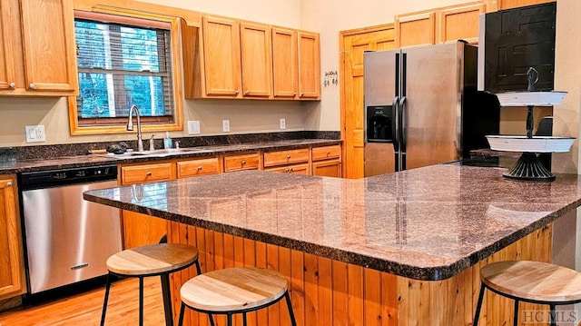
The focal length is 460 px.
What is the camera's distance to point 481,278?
151cm

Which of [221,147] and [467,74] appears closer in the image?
[467,74]

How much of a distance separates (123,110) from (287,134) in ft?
6.48

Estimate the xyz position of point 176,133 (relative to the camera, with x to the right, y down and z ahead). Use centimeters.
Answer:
(-106, -27, 427)

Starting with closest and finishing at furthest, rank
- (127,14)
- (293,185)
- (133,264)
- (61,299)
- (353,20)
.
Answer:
(133,264) → (293,185) → (61,299) → (127,14) → (353,20)

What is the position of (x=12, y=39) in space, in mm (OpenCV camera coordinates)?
(-1816, -806, 3008)

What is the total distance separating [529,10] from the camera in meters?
2.83

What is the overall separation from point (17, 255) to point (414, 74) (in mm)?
3174

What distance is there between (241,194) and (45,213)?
1.81 meters

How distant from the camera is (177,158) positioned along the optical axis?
3.62 m

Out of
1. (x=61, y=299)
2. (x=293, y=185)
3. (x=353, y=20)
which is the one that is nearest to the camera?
(x=293, y=185)

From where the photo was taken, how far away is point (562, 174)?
7.24ft

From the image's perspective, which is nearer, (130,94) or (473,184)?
(473,184)

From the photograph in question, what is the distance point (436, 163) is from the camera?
375cm

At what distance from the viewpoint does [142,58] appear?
4074 mm

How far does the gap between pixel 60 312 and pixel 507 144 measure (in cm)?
274

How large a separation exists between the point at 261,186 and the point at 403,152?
85.1 inches

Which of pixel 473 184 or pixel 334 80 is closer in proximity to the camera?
pixel 473 184

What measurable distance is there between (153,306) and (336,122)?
3.05 meters

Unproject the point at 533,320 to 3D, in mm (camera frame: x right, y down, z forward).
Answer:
(1126, 728, 2137)

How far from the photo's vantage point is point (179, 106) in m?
4.26

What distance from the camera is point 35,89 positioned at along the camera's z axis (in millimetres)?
3117

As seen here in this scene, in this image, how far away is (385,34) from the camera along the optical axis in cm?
476
